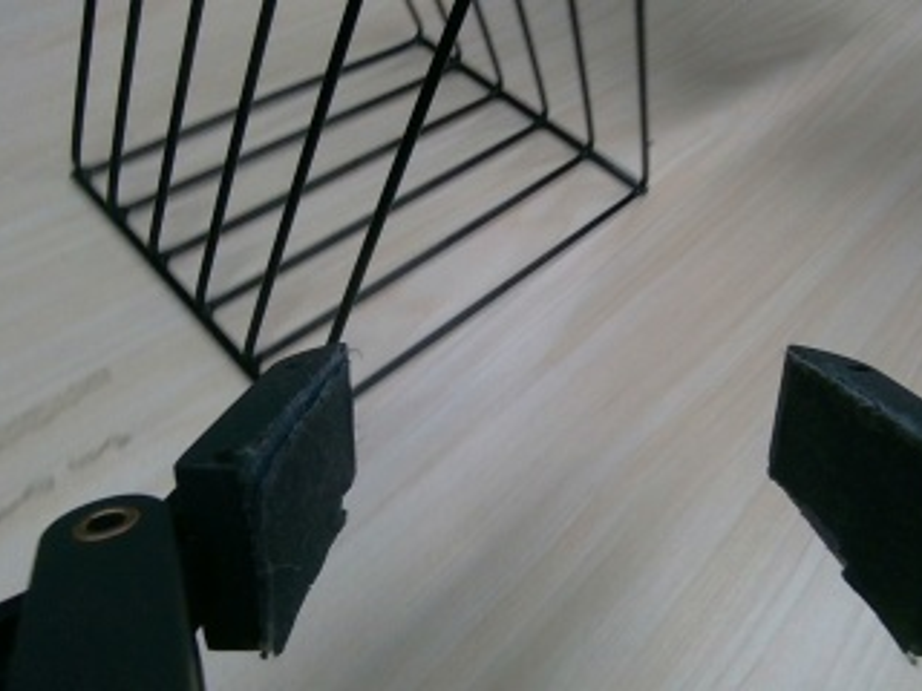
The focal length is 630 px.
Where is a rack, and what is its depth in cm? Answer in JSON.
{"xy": [462, 99], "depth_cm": 32.7}
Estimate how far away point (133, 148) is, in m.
0.273
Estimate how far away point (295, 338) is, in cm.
23.0
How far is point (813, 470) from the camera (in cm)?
9.0
